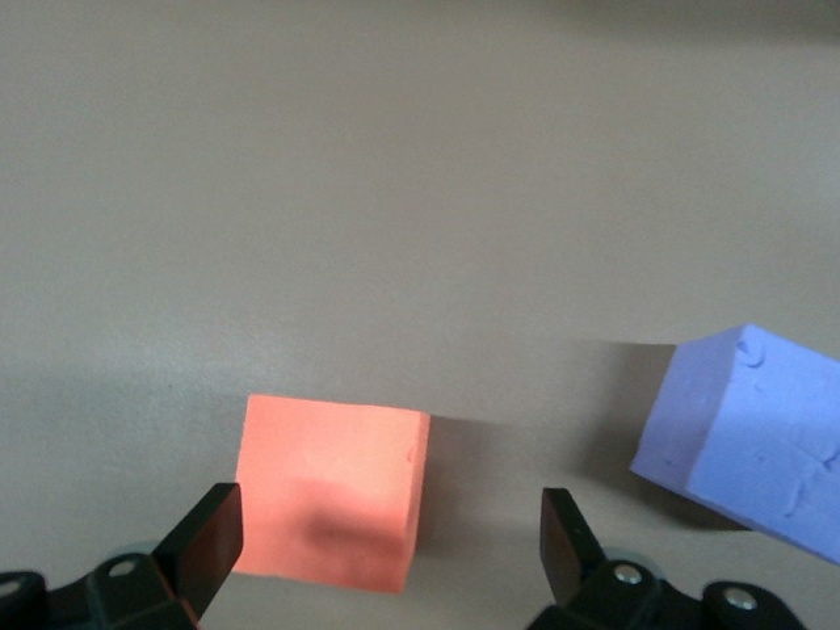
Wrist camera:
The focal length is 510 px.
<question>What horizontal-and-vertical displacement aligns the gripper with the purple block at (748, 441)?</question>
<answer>117 millimetres to the right and 22 millimetres up</answer>
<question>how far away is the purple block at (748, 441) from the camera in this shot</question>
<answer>166 millimetres</answer>
